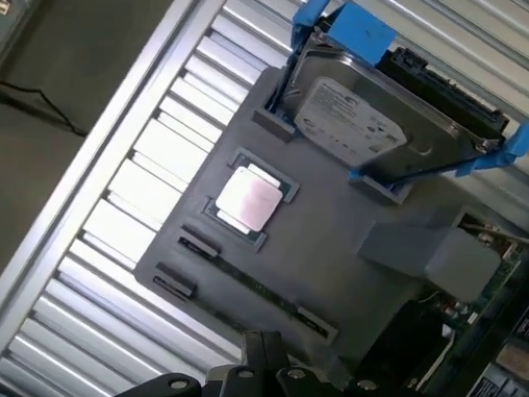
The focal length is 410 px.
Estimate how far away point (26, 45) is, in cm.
117.1
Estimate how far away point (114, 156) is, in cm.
34.4
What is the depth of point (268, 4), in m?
0.340
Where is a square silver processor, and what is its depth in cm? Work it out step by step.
Position in the image: (250, 196)
Endpoints: (232, 225), (265, 173)
Size in pixels = √((265 − 232)² + (225 − 173)²) = 62 px
True size ≈ 4.8 cm
Depth = focal length × true size ÷ size in pixels = 410 × 4.8 ÷ 62 = 31.7 cm
